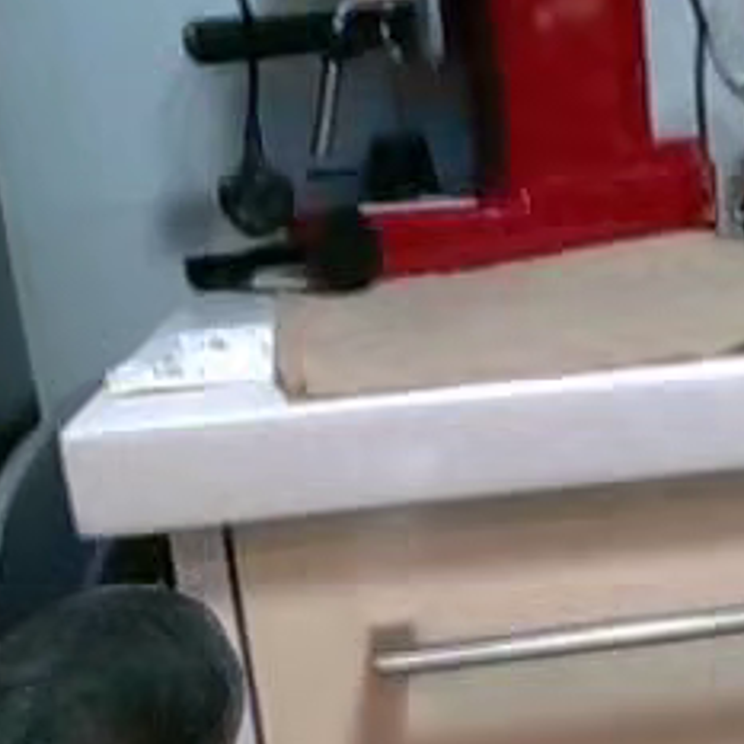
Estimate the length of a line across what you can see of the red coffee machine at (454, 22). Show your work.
Physical size ~ 27.8 cm
Endpoints: (189, 33), (642, 15)
Apparent size = sqrt((642 - 189)**2 + (33 - 15)**2) = 453 px
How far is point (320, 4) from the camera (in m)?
0.907
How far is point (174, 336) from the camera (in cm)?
61.0
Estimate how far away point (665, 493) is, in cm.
45.6
